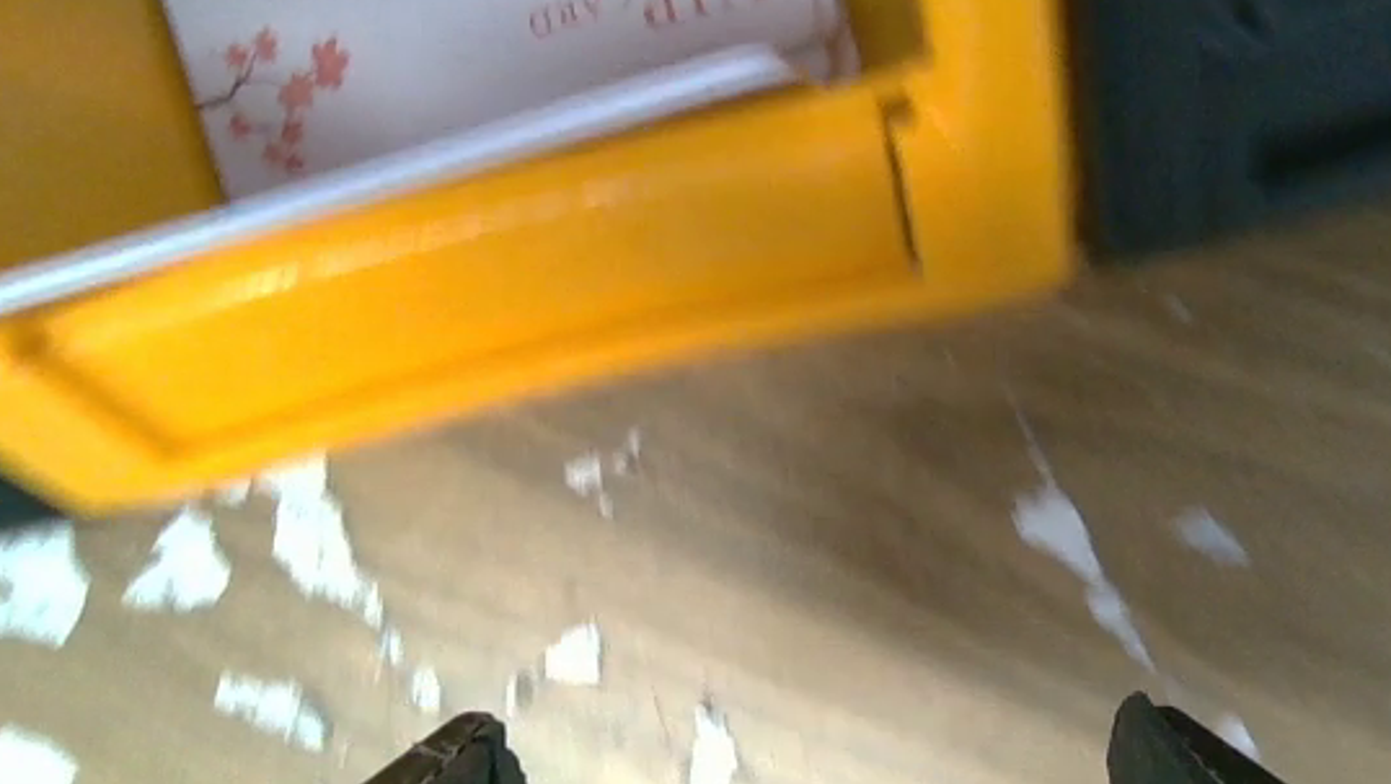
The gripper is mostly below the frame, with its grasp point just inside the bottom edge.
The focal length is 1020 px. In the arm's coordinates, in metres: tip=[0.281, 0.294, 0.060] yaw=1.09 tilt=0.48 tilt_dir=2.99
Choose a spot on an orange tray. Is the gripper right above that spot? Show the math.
Orange tray: pixel (502, 291)
Spot straight below the gripper: (873, 657)
Error right in the picture ~ -0.031 m
Error up in the picture ~ 0.047 m
Picture right, in the arm's axes = (cos(yaw), sin(yaw)) = (cos(1.09), sin(1.09)) = (0.462, 0.887)
Picture up, in the arm's axes = (-sin(yaw), cos(yaw)) = (-0.887, 0.462)
Move = error right * picture right + error up * picture up = -0.031 * (0.462, 0.887) + 0.047 * (-0.887, 0.462) = (-0.056, -0.006) m
New position = tip + move = (0.281, 0.294) + (-0.056, -0.006) = (0.225, 0.288) m
Length of the move = sqrt((-0.056)**2 + (-0.006)**2) = 0.056 m
Lined up (within 0.02 m)? 0.056 >= 0.02, so no
